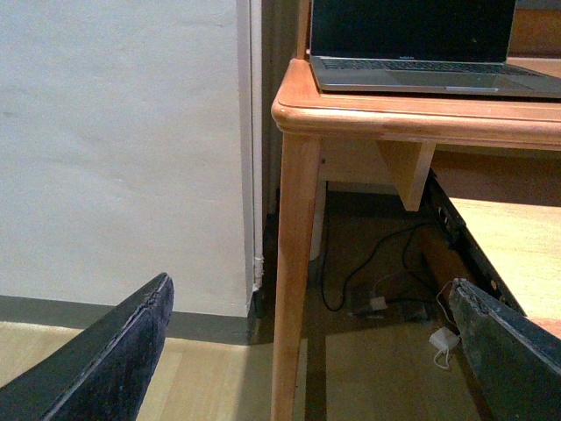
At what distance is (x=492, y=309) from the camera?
8.4 centimetres

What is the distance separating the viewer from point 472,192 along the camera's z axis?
34.8 cm

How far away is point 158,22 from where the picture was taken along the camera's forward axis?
1.878 ft

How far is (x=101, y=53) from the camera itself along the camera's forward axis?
0.599 metres

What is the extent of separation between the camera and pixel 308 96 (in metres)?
0.351

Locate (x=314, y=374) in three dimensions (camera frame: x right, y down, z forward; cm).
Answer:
(8.9, 41.5, 91.0)

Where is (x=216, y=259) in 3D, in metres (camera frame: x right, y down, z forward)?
(-0.150, 0.105, 0.834)

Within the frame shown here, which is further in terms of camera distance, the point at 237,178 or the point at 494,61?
the point at 237,178

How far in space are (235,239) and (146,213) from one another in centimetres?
20.3

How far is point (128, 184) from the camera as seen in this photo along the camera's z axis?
0.733 metres

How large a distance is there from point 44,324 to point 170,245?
0.516 m

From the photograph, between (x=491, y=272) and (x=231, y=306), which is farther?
(x=231, y=306)

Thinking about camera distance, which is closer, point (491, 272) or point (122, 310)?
point (122, 310)

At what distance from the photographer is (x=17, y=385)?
0.198 feet

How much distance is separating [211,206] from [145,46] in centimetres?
32.6

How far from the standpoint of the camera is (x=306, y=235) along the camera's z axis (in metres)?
0.409

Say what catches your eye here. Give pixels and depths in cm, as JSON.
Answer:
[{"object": "white adapter", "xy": [443, 340], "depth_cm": 99.3}]

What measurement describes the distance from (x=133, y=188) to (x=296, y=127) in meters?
0.525
